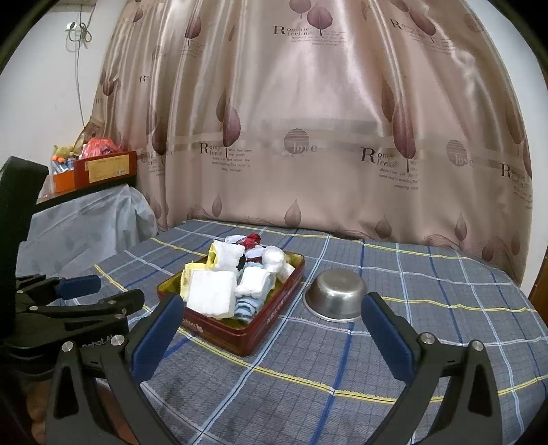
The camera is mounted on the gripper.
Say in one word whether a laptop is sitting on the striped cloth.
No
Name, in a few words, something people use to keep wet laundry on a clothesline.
Clothes pegs
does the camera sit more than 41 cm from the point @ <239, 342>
No
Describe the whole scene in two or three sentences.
A tray filled with bundled cloths, mostly white, sits on a surface covered with a dark striped cloth, with a shiny metal bowl to its right. A pale curtain printed with leaf shapes and text hangs behind, and more items sit in a reddish box at the left. Black gripper parts are visible along the left and bottom edges.
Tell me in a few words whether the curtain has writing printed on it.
Yes, it has printed words.
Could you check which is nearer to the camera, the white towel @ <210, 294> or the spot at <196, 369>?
spot at <196, 369>
